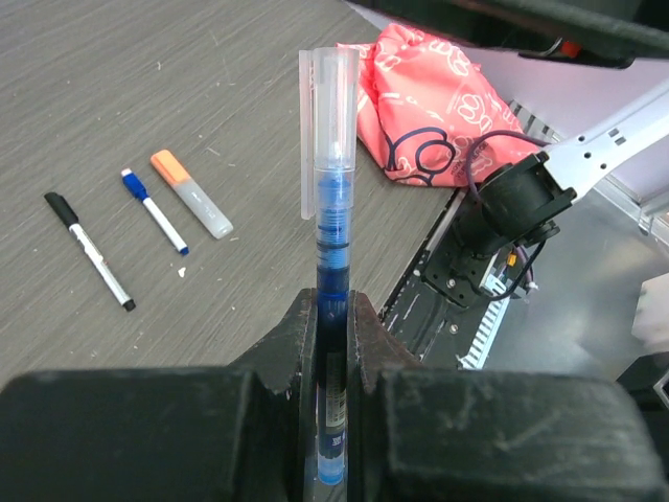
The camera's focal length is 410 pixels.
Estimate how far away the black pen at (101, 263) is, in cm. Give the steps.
Physical span ≈ 14.1 cm
Endpoints: (50, 192), (133, 308)
Span in pixels = √((133 - 50)² + (308 - 192)²) = 143 px
Depth = focal length · physical span / span in pixels = 410 · 14.1 / 143 = 40.4 cm
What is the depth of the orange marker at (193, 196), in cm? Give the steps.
Physical span ≈ 11.5 cm
Endpoints: (156, 153), (226, 234)
Span in pixels = √((226 - 156)² + (234 - 153)²) = 107 px
Depth = focal length · physical span / span in pixels = 410 · 11.5 / 107 = 44.1 cm
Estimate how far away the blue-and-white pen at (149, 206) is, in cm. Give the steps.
Physical span ≈ 11.0 cm
Endpoints: (123, 171), (186, 254)
Span in pixels = √((186 - 123)² + (254 - 171)²) = 104 px
Depth = focal length · physical span / span in pixels = 410 · 11.0 / 104 = 43.4 cm
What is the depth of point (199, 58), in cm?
52.8
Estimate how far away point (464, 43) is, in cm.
16.4
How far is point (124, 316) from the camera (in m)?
0.379
